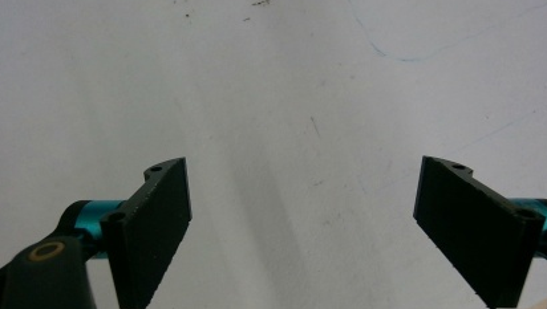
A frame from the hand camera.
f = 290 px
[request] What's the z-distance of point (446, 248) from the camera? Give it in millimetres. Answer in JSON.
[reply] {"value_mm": 88}
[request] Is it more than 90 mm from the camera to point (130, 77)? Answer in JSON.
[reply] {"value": true}
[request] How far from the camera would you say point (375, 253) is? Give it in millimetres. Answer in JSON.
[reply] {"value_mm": 199}
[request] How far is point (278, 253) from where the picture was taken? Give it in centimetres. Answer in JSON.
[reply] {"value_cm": 19.4}
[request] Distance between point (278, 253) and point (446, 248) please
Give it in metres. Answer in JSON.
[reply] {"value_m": 0.123}
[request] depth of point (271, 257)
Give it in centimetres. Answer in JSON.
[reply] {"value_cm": 19.3}
